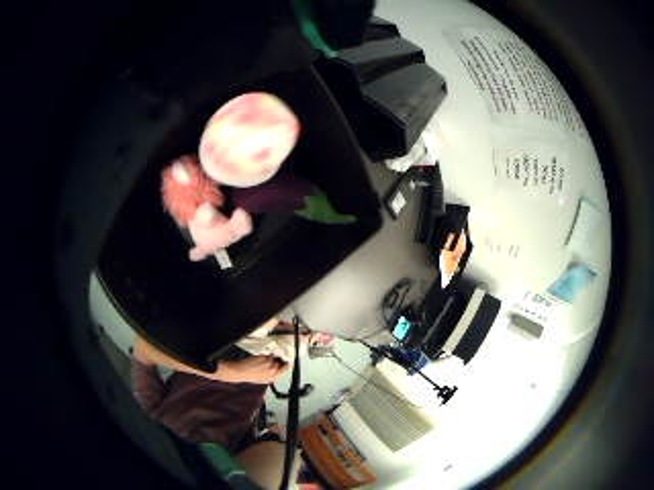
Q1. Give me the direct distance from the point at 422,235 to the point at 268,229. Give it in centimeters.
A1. 52 centimeters or so.

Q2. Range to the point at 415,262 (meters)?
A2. I'd say 0.54 meters.

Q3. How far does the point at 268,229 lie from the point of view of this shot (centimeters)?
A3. It's 28 centimeters away.

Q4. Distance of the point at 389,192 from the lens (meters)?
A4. 0.43 meters, roughly.

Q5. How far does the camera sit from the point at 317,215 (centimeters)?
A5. It's 26 centimeters away.

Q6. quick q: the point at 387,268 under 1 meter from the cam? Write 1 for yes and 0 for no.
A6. 1

